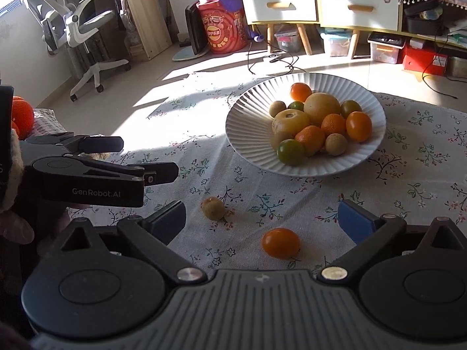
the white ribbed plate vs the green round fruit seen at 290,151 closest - The green round fruit
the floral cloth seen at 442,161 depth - 25.7 centimetres
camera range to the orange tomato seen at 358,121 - 26.5 centimetres
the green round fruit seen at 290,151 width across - 2.9 centimetres
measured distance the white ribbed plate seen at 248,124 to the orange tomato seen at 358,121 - 14.4 centimetres
